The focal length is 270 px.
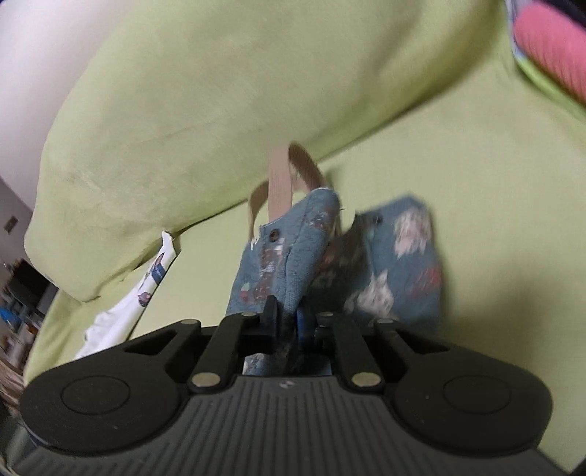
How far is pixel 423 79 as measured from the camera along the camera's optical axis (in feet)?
0.910

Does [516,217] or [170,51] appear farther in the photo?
[170,51]

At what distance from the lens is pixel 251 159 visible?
385 millimetres

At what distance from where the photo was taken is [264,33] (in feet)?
0.832

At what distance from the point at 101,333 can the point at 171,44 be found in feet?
1.856

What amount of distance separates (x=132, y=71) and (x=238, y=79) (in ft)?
0.602

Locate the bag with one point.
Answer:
[293,256]

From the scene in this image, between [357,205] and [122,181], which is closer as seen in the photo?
[357,205]

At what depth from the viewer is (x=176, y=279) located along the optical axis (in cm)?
44.3

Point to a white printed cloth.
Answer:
(136,293)

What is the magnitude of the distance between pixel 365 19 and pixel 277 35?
10.6 cm

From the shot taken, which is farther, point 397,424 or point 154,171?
point 154,171

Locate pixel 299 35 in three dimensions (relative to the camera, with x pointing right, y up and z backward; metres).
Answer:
(0.007, 0.237, -0.252)

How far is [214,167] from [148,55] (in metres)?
0.213

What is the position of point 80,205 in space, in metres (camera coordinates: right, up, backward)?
(-0.546, 0.086, -0.539)

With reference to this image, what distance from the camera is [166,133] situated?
14.60 inches

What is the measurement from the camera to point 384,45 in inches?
9.76

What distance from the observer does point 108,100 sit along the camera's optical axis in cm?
33.9

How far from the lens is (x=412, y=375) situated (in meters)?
0.055
